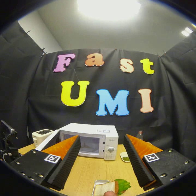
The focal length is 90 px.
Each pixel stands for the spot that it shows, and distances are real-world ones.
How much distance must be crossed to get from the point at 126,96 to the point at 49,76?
96.6 centimetres

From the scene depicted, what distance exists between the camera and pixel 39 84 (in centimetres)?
91.4

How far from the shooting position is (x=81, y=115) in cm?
84.6

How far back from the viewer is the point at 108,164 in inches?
15.77

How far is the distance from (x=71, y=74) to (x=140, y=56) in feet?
3.11

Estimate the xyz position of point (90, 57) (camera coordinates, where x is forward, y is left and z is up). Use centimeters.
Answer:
(99.1, 9.8, 57.8)

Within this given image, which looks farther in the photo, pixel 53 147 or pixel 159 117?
pixel 159 117

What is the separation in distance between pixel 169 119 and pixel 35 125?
1.63 meters

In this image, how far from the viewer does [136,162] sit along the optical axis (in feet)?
0.21

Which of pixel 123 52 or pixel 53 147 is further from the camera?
pixel 123 52

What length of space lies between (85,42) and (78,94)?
213.6 cm

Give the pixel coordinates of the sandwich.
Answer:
(111, 187)

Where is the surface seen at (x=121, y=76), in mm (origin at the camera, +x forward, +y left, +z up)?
(920, -254, 271)

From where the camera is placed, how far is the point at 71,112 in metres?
0.85

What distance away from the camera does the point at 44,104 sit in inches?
34.44

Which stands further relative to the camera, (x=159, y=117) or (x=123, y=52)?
(x=123, y=52)

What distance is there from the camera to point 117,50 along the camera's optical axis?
1012mm

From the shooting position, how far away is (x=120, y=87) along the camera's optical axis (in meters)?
0.90
